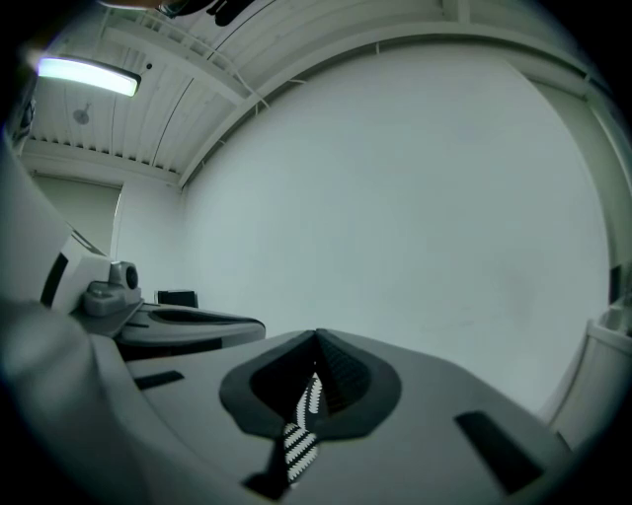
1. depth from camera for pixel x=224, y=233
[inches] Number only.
41.2
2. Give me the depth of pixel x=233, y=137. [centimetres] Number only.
127.6
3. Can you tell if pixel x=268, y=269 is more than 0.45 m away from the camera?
yes
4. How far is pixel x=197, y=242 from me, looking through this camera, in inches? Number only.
53.1
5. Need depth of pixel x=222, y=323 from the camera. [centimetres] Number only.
10.1
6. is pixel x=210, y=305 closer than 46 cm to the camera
no
